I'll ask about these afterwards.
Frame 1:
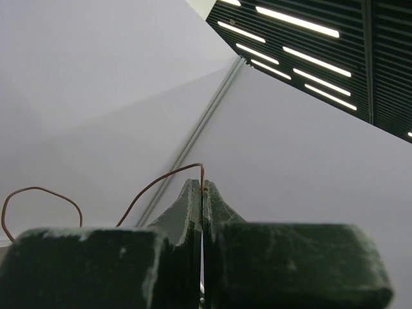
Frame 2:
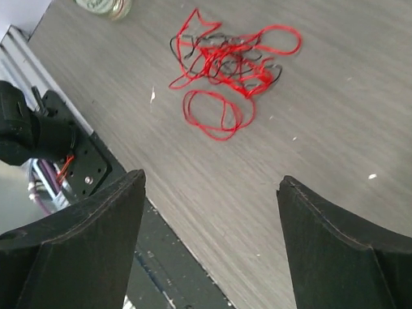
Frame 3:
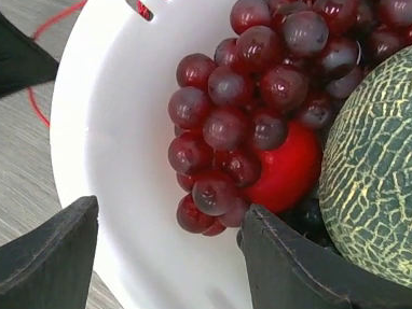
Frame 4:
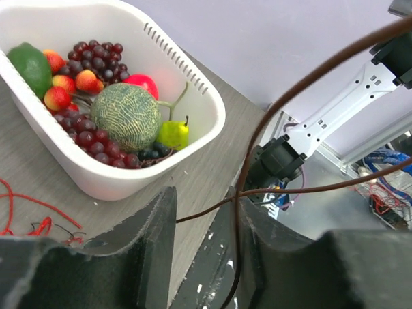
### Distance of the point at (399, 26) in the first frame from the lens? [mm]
about 2336 mm

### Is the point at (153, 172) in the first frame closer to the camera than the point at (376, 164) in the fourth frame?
no

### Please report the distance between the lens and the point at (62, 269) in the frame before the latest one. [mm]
about 103 mm

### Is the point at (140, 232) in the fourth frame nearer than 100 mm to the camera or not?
yes

